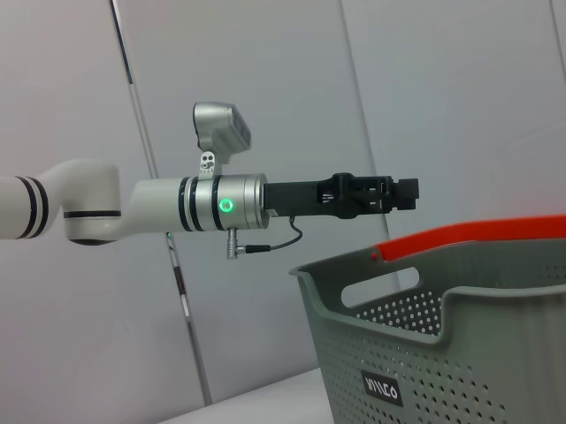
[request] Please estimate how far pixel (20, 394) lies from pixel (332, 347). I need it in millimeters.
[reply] 476 mm
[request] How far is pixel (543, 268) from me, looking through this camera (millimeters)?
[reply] 579 mm
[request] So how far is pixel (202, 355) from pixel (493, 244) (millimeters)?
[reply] 445 mm
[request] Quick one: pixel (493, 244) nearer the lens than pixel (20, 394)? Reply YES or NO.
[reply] YES
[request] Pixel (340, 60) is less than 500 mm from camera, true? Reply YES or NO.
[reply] NO
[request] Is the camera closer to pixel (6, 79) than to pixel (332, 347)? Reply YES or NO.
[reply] NO
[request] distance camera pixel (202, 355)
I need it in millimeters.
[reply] 806 mm
